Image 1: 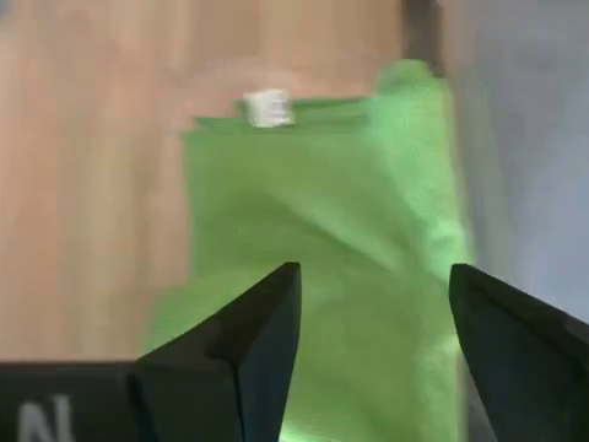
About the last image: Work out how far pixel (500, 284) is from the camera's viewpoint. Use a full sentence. The image puts pixel (500, 284) at a depth of 8.8 cm.
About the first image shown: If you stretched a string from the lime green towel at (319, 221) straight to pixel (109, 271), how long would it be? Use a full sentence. A string stretched from the lime green towel at (319, 221) to pixel (109, 271) would measure 12.4 cm.
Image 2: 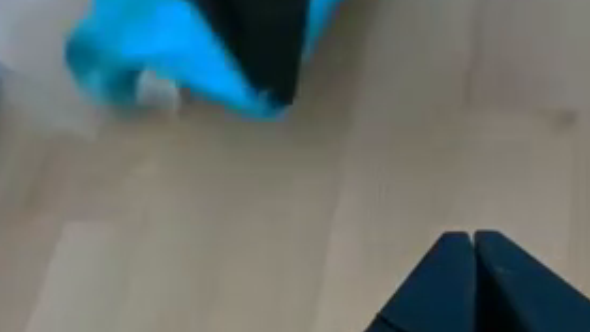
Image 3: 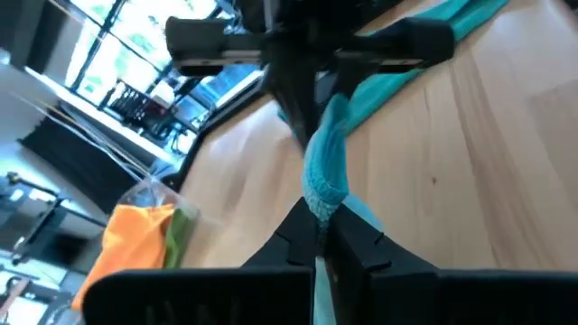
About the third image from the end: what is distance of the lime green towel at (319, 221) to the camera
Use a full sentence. The distance from the camera to the lime green towel at (319, 221) comes out to 25.3 cm.
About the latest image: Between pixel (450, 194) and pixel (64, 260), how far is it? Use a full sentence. distance from pixel (64, 260) to pixel (450, 194) is roughly 391.5 cm
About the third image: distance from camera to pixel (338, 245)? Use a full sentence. Relative to the camera, pixel (338, 245) sits at a depth of 7.9 cm.
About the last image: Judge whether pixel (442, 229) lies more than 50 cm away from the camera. Nope.
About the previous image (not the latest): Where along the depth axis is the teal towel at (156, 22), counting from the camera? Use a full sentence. The depth of the teal towel at (156, 22) is 32.5 cm.
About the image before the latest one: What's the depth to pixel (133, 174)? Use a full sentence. From the lens, pixel (133, 174) is about 34.6 cm away.
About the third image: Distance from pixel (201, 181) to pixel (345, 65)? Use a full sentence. The straight-line distance between pixel (345, 65) and pixel (201, 181) is 53.3 cm.
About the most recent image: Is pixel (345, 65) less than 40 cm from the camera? Yep.
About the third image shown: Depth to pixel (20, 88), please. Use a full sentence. The distance from the camera to pixel (20, 88) comes out to 344.1 cm.
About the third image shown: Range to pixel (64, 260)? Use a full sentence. Pixel (64, 260) has a depth from the camera of 305.8 cm.
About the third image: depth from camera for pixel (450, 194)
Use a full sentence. From where the picture was taken, pixel (450, 194) is about 23.4 cm away.
